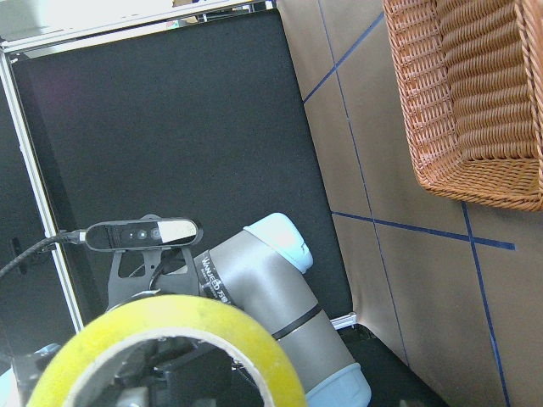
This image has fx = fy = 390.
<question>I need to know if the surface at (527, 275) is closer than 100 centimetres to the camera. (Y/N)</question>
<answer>Y</answer>
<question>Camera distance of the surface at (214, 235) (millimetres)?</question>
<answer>1390 millimetres from the camera.</answer>
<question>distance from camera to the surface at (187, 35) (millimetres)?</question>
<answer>Close to 1338 millimetres.</answer>
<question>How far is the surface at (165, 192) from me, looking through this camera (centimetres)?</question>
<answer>About 136 centimetres from the camera.</answer>
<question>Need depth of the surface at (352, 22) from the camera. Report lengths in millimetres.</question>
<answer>Maybe 815 millimetres.</answer>
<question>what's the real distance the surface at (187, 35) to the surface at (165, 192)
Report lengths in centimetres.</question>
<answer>It's about 55 centimetres.</answer>
